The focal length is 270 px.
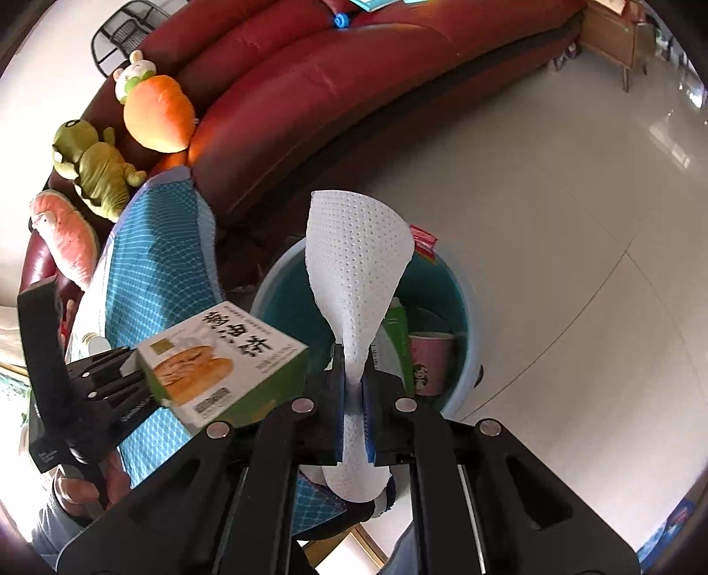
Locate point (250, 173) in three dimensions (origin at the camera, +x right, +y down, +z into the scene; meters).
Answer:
(-0.206, -0.232, 0.509)

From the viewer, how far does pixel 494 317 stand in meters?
0.57

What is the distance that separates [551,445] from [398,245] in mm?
653

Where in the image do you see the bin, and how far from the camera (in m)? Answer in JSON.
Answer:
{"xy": [460, 301], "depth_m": 0.213}

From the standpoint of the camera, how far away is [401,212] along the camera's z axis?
0.76m

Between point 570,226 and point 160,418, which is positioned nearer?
point 160,418

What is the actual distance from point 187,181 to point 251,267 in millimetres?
330

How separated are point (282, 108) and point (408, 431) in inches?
23.81

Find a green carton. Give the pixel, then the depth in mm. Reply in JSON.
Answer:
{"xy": [398, 336], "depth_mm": 354}

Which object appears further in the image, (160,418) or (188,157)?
(188,157)

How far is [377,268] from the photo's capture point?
0.12 m

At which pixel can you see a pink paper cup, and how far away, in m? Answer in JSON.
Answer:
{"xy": [427, 363], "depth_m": 0.349}

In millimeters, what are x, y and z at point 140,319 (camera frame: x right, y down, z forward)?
(-285, 47, 290)

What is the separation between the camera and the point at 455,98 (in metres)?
0.60

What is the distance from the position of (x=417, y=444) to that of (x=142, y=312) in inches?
14.84

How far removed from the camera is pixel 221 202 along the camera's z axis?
509 mm

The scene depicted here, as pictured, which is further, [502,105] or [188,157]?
[502,105]

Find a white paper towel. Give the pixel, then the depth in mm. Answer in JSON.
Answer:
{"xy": [354, 266], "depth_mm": 115}

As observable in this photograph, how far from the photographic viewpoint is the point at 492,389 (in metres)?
0.52

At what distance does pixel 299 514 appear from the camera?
0.19 m

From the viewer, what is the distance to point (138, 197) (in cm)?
47.7
